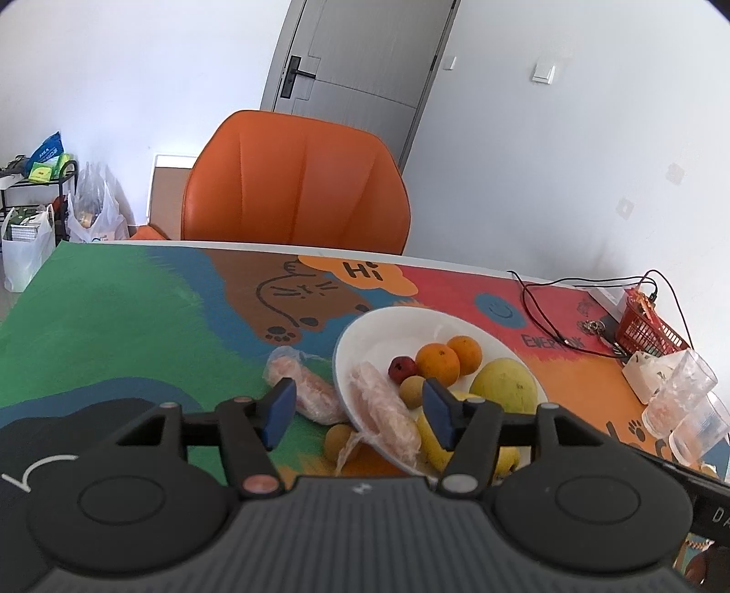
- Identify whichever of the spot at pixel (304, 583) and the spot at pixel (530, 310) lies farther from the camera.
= spot at pixel (530, 310)
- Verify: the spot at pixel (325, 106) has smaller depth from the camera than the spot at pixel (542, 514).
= no
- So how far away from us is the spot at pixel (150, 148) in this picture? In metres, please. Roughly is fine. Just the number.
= 1.36
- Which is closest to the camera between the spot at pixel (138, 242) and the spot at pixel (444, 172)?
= spot at pixel (138, 242)
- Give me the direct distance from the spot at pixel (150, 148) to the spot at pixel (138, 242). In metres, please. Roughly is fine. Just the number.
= 1.45
